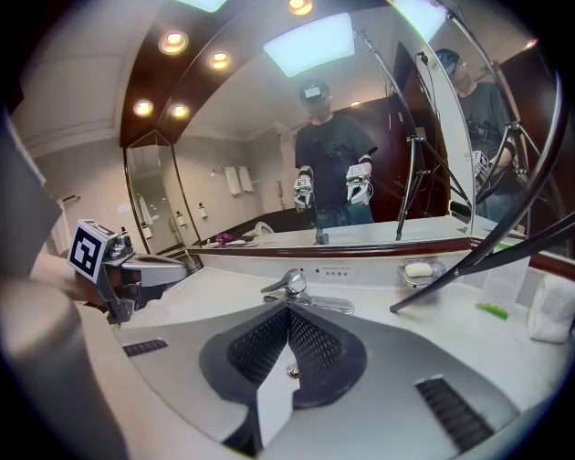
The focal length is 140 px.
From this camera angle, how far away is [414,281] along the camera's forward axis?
20.6cm

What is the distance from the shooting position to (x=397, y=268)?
0.856ft

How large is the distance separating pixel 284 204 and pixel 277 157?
686 mm

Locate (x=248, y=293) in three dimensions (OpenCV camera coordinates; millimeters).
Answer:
(-141, 229, 463)

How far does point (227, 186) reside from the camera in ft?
5.40

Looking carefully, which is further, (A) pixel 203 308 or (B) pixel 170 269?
(A) pixel 203 308

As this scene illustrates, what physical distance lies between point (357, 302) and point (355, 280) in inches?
2.52

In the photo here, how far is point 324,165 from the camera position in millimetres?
822

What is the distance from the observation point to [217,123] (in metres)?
1.38

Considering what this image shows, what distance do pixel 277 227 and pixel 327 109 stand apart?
1.67 m

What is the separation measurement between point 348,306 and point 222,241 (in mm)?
1431

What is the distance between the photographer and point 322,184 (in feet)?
2.85

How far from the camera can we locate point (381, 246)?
0.959 feet

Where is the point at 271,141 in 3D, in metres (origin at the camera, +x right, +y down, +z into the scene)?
(-0.231, -1.259, 1.780)

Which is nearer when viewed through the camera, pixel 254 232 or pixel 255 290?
pixel 255 290

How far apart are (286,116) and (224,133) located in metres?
0.87

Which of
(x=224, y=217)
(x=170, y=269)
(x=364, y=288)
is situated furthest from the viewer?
(x=224, y=217)

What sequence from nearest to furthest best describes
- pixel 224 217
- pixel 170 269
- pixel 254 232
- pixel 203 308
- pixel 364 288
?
1. pixel 170 269
2. pixel 364 288
3. pixel 203 308
4. pixel 224 217
5. pixel 254 232

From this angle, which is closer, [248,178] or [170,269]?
[170,269]

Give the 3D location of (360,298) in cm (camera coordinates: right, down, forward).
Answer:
(19.0, 17.8, 30.9)

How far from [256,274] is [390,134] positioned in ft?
5.02

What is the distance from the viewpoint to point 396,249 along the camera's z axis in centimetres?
27.2

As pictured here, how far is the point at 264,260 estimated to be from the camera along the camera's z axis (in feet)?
1.65
